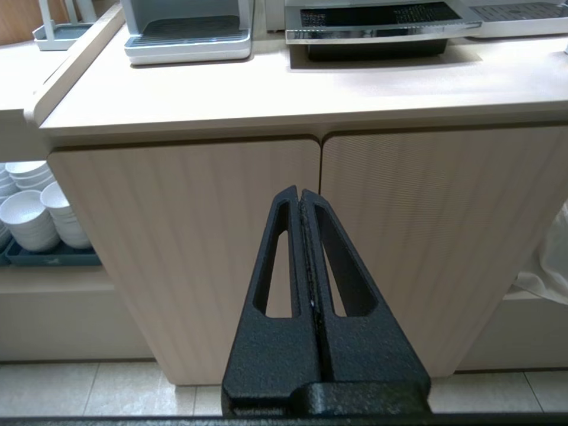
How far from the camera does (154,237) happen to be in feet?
2.17

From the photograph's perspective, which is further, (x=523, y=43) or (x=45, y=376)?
(x=45, y=376)

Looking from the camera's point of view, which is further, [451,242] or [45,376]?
[45,376]

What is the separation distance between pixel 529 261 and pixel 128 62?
3.038 ft

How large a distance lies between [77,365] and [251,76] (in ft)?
3.58

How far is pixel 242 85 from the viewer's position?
0.59 metres

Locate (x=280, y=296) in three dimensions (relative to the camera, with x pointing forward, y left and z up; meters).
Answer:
(0.780, 0.007, -0.169)

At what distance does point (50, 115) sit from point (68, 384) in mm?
959

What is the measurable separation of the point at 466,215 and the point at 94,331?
98.9 cm

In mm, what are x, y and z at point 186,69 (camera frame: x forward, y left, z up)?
(639, 165, 241)

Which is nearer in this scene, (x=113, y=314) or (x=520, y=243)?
(x=520, y=243)

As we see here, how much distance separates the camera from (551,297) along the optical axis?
0.87 m

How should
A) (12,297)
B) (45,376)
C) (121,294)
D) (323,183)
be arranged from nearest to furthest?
(323,183)
(121,294)
(12,297)
(45,376)

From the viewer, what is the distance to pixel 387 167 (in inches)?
22.79

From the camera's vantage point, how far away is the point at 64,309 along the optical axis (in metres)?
0.97

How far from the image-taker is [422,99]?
0.54 m

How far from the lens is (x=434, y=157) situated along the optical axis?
57.1cm

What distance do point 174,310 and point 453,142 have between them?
0.63 m

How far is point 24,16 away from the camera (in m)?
0.76

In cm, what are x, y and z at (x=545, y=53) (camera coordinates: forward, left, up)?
(63.5, -41.8, 25.6)

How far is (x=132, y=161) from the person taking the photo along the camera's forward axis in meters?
0.55

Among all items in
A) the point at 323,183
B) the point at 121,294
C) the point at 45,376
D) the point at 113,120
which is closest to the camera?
the point at 113,120

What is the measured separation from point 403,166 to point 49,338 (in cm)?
109.3
